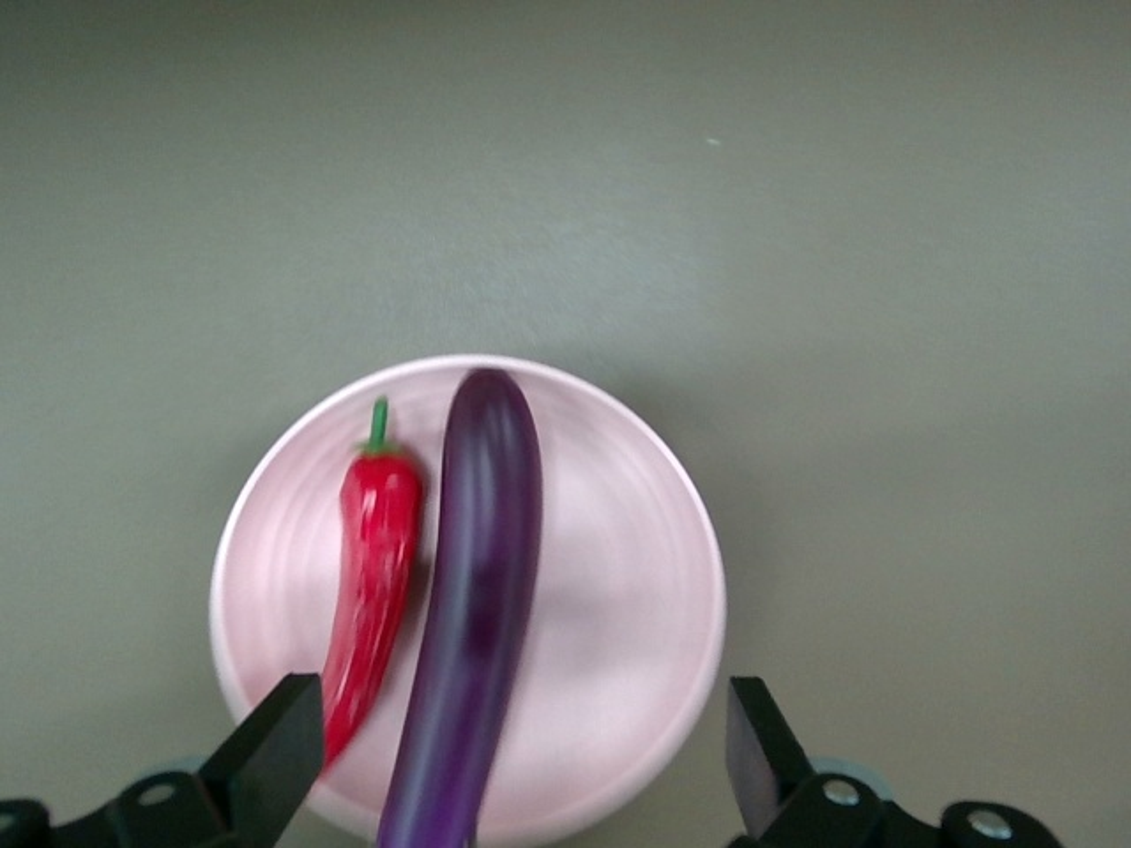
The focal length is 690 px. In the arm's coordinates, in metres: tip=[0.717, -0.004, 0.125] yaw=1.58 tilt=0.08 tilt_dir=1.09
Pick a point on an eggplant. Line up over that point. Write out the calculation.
Eggplant: pixel (488, 539)
Spot straight below the gripper: (525, 570)
Offset right in the picture ~ -0.013 m
Offset up in the picture ~ 0.013 m
Picture right, in the arm's axes = (cos(yaw), sin(yaw)) = (cos(1.58), sin(1.58)) = (-0.009, 1.000)
Picture up, in the arm's axes = (-sin(yaw), cos(yaw)) = (-1.000, -0.009)
Move = offset right * picture right + offset up * picture up = -0.013 * (-0.009, 1.000) + 0.013 * (-1.000, -0.009) = (-0.013, -0.013) m
Goal = tip + move = (0.717, -0.004) + (-0.013, -0.013) = (0.704, -0.017) m
Length of the move = sqrt((-0.013)**2 + (-0.013)**2) = 0.018 m
Lined up before the move (within 0.02 m)? 0.018 < 0.02, so yes
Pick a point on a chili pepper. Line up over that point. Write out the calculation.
Chili pepper: pixel (382, 486)
Spot straight below the gripper: (525, 570)
Offset right in the picture ~ -0.053 m
Offset up in the picture ~ 0.030 m
Picture right, in the arm's axes = (cos(yaw), sin(yaw)) = (cos(1.58), sin(1.58)) = (-0.009, 1.000)
Picture up, in the arm's axes = (-sin(yaw), cos(yaw)) = (-1.000, -0.009)
Move = offset right * picture right + offset up * picture up = -0.053 * (-0.009, 1.000) + 0.030 * (-1.000, -0.009) = (-0.030, -0.053) m
Goal = tip + move = (0.717, -0.004) + (-0.030, -0.053) = (0.687, -0.057) m
Length of the move = sqrt((-0.030)**2 + (-0.053)**2) = 0.061 m
Lined up before the move (within 0.02 m)? 0.061 >= 0.02, so no
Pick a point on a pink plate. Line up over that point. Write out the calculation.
Pink plate: pixel (619, 670)
Spot straight below the gripper: (525, 570)
Offset right in the picture ~ 0.038 m
Offset up in the picture ~ -0.056 m
Picture right, in the arm's axes = (cos(yaw), sin(yaw)) = (cos(1.58), sin(1.58)) = (-0.009, 1.000)
Picture up, in the arm's axes = (-sin(yaw), cos(yaw)) = (-1.000, -0.009)
Move = offset right * picture right + offset up * picture up = 0.038 * (-0.009, 1.000) + (-0.056) * (-1.000, -0.009) = (0.056, 0.039) m
Goal = tip + move = (0.717, -0.004) + (0.056, 0.039) = (0.773, 0.035) m
Length of the move = sqrt(0.056**2 + 0.039**2) = 0.068 m
Lined up before the move (within 0.02 m)? 0.068 >= 0.02, so no
